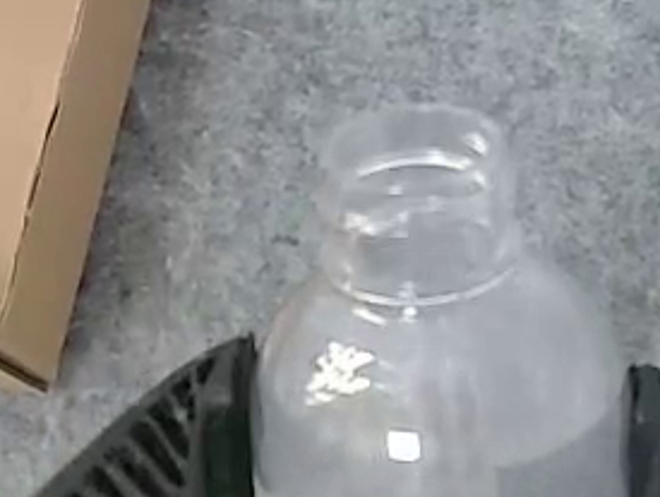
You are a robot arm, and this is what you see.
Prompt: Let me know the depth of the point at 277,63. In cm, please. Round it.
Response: Around 30 centimeters

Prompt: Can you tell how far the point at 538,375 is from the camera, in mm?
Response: Around 134 millimeters

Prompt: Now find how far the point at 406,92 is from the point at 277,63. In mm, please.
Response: Around 37 millimeters

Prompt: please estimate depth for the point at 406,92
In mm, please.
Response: Around 297 millimeters

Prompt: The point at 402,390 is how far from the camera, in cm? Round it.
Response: Around 13 centimeters

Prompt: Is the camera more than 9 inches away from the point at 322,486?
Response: No

